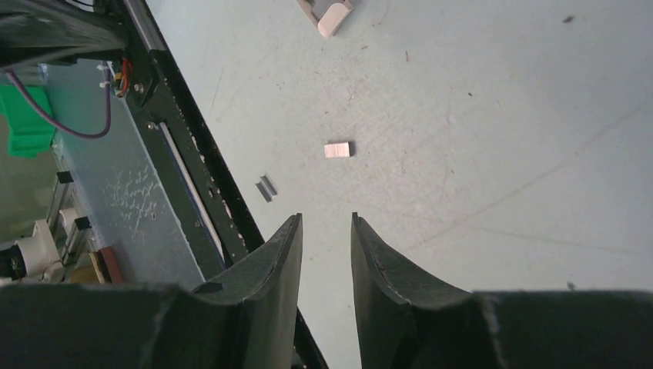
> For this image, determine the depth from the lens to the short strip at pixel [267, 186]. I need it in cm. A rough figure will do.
Around 36 cm.
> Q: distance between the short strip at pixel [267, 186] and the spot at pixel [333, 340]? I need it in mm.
Around 174 mm.
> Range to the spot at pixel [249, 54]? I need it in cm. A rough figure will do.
Around 34 cm.
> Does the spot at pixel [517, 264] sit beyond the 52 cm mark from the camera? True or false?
False.
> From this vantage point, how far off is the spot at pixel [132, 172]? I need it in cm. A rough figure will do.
Around 55 cm.
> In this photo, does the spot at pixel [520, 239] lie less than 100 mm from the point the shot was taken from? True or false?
False.
